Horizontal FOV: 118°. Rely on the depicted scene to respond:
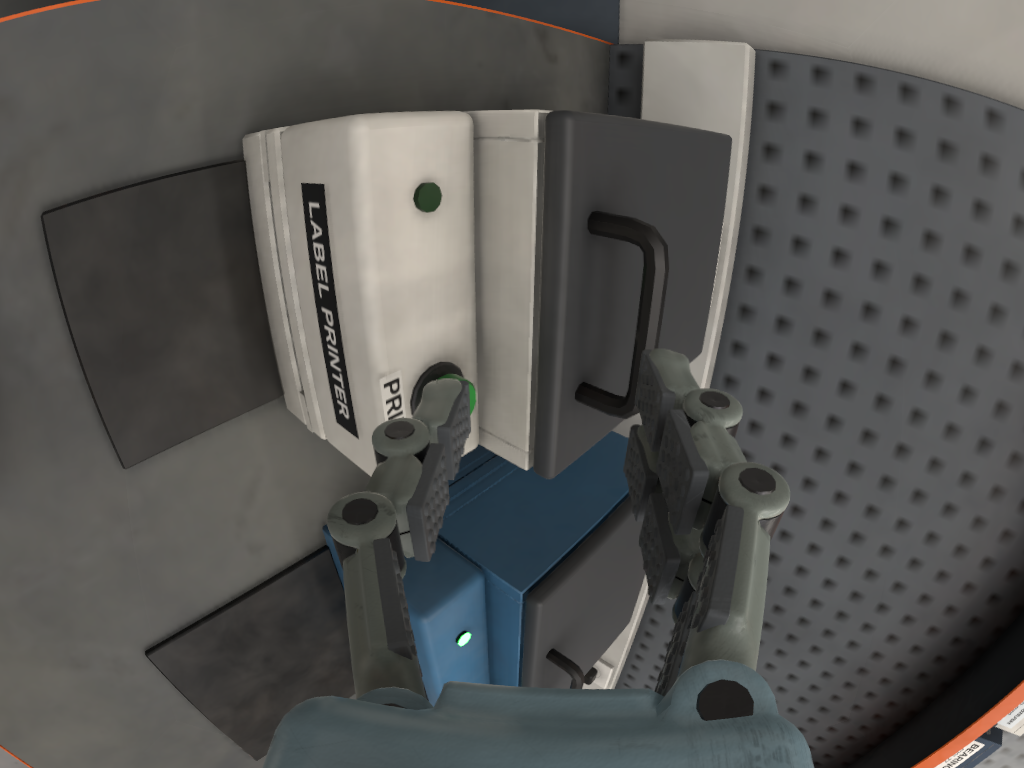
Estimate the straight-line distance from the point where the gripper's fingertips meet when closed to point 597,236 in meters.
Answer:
0.094

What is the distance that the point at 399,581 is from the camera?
91mm

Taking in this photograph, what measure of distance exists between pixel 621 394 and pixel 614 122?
14.6cm

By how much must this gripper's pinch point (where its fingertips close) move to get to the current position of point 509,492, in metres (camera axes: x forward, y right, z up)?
(0.245, -0.014, -0.075)

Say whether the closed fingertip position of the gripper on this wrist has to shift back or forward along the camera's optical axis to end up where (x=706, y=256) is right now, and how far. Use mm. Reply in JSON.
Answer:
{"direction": "forward", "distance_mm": 166}

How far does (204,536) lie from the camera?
0.272 m

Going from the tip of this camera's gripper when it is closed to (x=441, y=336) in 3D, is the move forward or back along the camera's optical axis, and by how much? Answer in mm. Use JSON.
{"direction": "forward", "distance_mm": 70}

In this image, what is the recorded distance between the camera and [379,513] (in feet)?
0.320

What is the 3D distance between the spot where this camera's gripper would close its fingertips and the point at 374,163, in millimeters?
108

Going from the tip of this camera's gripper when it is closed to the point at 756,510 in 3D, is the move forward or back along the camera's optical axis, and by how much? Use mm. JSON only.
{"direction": "back", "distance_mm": 64}

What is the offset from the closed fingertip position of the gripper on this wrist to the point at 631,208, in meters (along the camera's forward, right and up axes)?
(0.068, 0.043, 0.092)

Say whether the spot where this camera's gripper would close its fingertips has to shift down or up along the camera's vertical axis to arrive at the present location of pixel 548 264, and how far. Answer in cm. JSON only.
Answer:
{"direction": "up", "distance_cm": 5.9}

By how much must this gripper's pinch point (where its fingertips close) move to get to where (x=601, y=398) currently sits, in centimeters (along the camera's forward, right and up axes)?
(7.7, 2.9, 0.5)

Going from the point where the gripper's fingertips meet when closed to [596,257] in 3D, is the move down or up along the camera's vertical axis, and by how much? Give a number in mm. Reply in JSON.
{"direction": "up", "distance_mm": 65}

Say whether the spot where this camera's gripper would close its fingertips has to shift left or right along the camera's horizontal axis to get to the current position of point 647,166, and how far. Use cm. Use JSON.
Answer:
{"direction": "right", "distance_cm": 5.2}

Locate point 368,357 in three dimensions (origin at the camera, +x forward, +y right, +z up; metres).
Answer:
(0.194, -0.058, 0.011)

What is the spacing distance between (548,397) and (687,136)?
16.1cm

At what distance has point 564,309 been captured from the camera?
0.199 m

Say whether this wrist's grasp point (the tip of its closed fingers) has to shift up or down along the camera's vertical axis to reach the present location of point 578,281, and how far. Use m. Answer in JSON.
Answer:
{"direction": "up", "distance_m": 0.054}

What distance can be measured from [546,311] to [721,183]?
0.187 m
